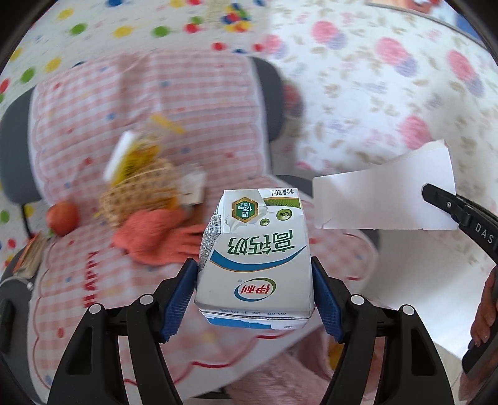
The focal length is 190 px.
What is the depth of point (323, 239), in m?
0.302
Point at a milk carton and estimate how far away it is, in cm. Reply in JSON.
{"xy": [255, 280], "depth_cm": 9.9}
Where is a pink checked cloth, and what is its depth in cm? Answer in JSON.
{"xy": [210, 356], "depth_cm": 15.1}
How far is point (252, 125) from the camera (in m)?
0.461
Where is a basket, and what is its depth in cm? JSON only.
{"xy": [152, 189], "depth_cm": 28.4}
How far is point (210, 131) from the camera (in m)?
0.413
